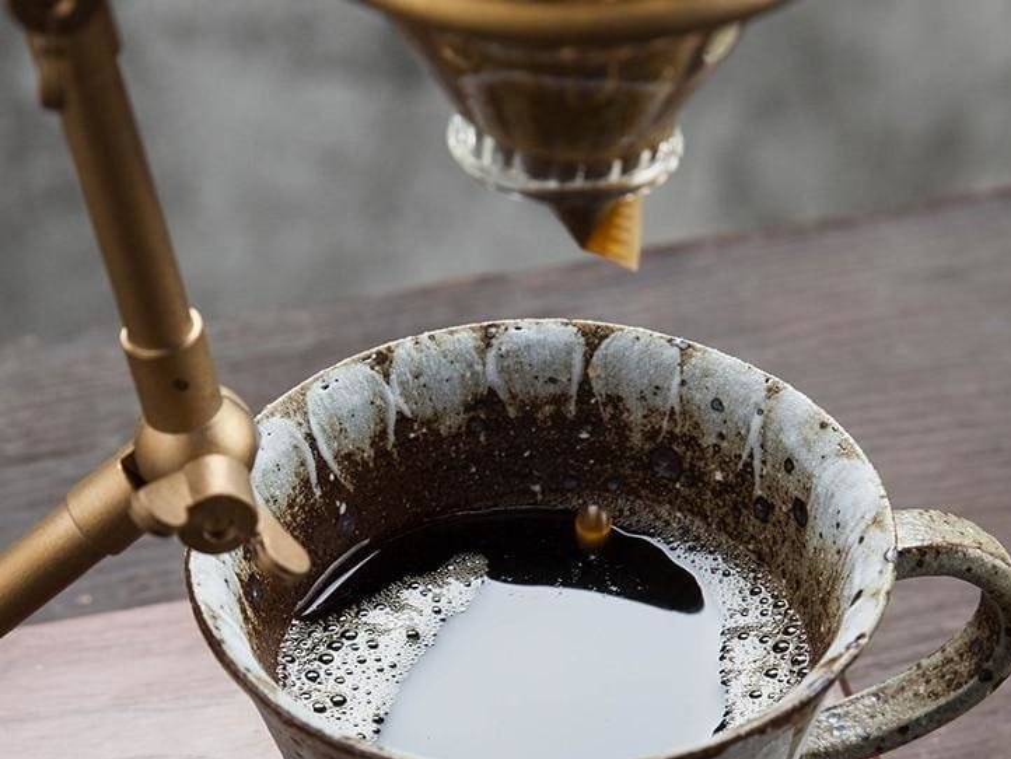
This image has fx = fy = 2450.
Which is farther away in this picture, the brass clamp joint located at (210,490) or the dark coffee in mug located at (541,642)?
The dark coffee in mug is further away.
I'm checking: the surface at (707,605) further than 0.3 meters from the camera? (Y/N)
Y
